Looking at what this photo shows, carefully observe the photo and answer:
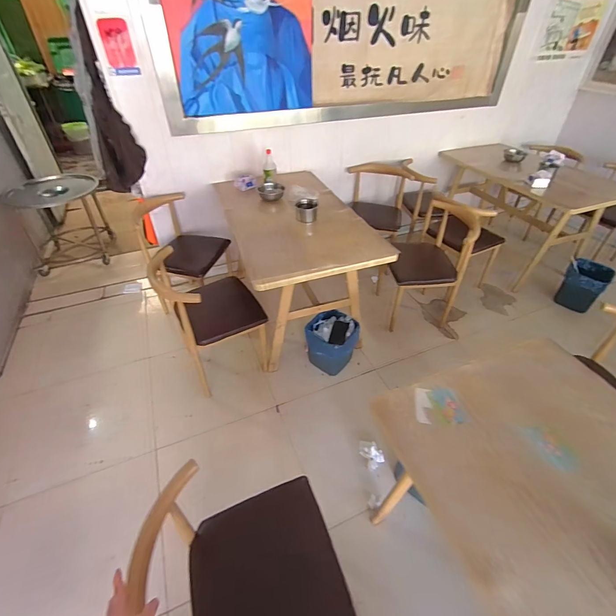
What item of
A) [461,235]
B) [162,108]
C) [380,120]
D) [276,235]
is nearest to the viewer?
[276,235]

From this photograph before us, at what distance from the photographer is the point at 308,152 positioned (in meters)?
2.333

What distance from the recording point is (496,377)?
1029 mm

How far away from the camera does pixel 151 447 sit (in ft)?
5.236

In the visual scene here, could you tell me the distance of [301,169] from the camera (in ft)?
7.775

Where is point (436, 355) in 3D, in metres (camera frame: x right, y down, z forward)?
(0.709, 0.260, 1.836)

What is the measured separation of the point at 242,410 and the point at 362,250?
3.287 ft

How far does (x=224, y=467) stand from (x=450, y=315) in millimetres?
1704

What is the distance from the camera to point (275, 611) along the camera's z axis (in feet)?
2.921

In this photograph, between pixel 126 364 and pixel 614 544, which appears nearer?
pixel 614 544

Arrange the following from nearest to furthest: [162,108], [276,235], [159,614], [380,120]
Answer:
1. [159,614]
2. [276,235]
3. [162,108]
4. [380,120]

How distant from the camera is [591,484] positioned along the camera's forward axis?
0.839 m

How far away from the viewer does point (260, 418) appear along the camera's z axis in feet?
5.472

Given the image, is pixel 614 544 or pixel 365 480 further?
pixel 365 480

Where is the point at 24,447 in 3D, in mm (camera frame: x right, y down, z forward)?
(-1331, 652, 1577)

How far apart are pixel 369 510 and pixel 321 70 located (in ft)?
8.406

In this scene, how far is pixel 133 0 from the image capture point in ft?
5.286

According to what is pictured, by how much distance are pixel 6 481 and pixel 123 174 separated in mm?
1654

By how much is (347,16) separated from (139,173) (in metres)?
1.676

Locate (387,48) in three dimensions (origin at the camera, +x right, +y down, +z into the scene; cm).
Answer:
(55.9, -183.4, 226.1)

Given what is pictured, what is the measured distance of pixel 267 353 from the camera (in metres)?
1.849

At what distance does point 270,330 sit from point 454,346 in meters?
1.045
